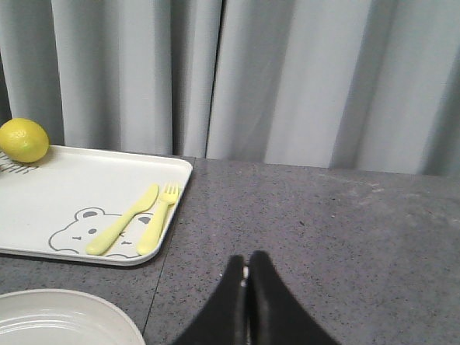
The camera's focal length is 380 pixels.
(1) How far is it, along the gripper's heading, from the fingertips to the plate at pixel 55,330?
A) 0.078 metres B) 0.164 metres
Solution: B)
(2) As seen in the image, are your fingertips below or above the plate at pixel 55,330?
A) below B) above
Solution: B)
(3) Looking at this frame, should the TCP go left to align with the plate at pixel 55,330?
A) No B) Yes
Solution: B)
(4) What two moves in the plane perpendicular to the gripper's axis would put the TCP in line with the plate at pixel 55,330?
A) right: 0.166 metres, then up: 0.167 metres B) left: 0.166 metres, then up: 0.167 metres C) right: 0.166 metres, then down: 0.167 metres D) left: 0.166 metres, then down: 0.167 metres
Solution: D)
